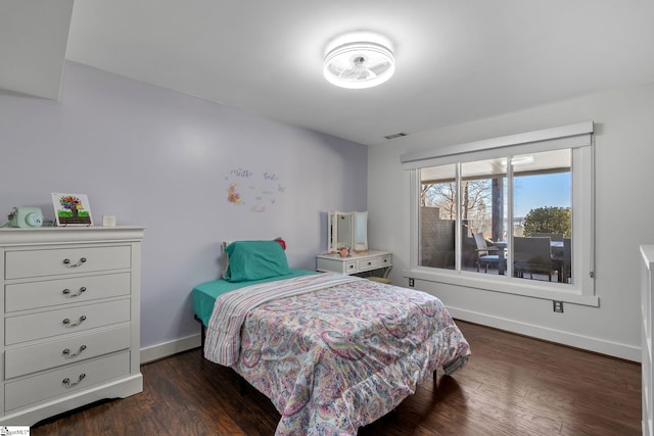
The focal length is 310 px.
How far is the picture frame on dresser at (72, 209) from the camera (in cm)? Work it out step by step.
Edges: (53, 209), (90, 209)
Actual span: about 24.3 cm
Apparent span = 90 - 53 = 37 px
Depth = focal length * actual span / apparent span = 310 * 24.3 / 37 = 203.6 cm
